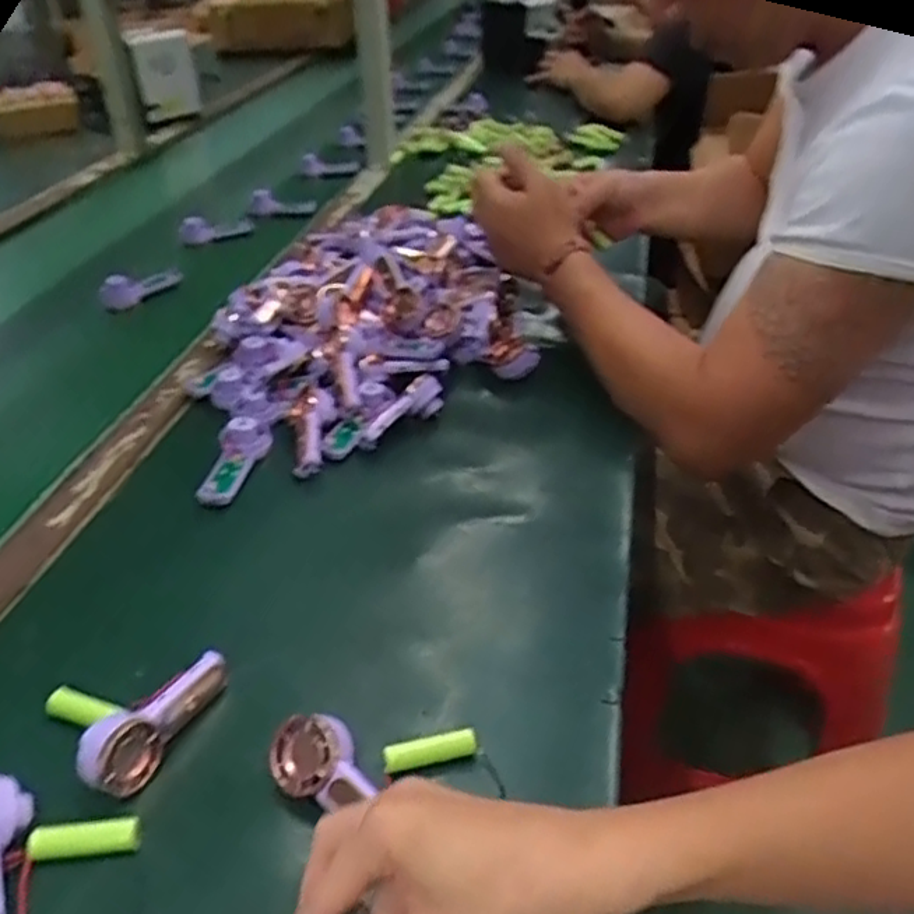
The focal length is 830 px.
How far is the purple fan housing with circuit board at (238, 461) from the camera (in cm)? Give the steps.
Opposite edges: (258, 418), (204, 506)
True size ≈ 8.2 cm
Size in the image = √((258 - 204)² + (506 - 418)²) = 103 px
Depth = focal length · true size / size in the image = 830 · 8.2 / 103 = 66.1 cm
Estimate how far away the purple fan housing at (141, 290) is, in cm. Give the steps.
Opposite edges: (99, 289), (180, 282)
True size ≈ 9.3 cm
Size in the image = √((180 - 99)² + (289 - 282)²) = 81 px
Depth = focal length · true size / size in the image = 830 · 9.3 / 81 = 95.3 cm
